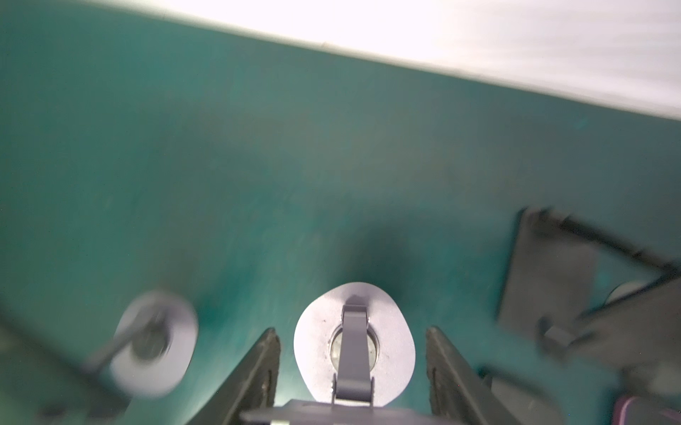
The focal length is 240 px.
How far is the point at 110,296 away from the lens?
9.72 inches

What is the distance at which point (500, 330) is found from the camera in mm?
223

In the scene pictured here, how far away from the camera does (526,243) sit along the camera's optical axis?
0.23m

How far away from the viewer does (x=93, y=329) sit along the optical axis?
241 millimetres

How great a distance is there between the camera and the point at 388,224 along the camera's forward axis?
24.7 cm

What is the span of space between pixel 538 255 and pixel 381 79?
23.9 centimetres

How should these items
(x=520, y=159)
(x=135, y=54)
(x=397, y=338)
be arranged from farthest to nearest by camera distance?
(x=135, y=54) → (x=520, y=159) → (x=397, y=338)

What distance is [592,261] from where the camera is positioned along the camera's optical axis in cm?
23.1

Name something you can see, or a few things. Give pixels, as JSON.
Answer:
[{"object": "dark flat plate", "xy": [313, 414]}]

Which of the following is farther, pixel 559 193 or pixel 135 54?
pixel 135 54

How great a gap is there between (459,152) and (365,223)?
127 millimetres

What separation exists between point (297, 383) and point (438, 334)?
7.28 inches

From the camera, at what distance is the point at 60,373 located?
0.428 feet

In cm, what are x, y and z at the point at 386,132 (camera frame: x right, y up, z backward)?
(5.0, 8.2, -26.8)

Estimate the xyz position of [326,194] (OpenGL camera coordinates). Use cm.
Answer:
(-1.5, 1.6, -25.7)

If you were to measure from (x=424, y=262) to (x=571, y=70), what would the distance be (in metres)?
0.25

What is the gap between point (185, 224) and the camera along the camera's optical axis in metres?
0.26

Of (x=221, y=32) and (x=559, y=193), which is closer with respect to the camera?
(x=559, y=193)
